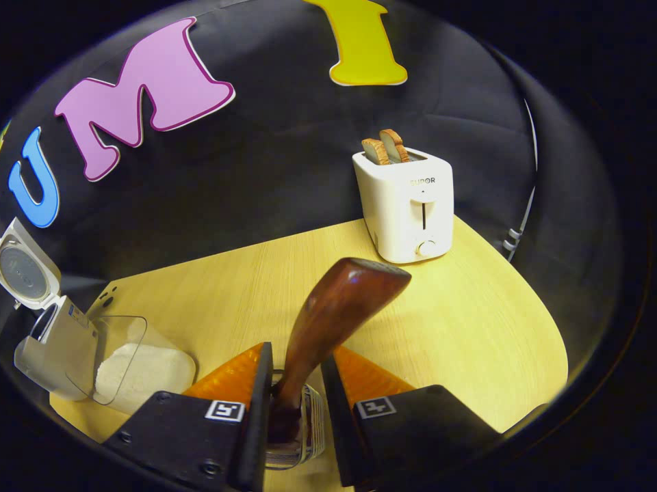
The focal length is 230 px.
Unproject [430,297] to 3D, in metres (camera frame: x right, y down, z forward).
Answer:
(0.134, 0.073, 0.254)

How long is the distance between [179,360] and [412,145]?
1.829 ft

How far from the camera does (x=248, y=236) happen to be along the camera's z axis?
46.2cm

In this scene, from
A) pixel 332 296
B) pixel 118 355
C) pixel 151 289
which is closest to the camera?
pixel 332 296

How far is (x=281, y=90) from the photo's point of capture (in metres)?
0.255

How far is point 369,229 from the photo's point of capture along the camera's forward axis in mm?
390

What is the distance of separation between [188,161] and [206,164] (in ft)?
0.113

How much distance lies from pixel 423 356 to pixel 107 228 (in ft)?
2.228

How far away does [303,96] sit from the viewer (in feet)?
0.895

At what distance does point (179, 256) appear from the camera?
1.532ft

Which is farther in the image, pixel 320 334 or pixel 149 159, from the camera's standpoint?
pixel 149 159

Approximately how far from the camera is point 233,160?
0.328m

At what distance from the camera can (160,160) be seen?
0.275 meters

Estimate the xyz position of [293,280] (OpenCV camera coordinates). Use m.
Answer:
(-0.056, 0.064, 0.351)

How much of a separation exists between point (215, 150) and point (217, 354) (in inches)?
14.55

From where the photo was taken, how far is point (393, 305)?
26.0 centimetres

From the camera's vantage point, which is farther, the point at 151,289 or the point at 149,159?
the point at 151,289

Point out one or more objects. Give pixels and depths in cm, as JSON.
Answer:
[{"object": "wooden spoon", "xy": [326, 328], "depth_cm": 8.2}]
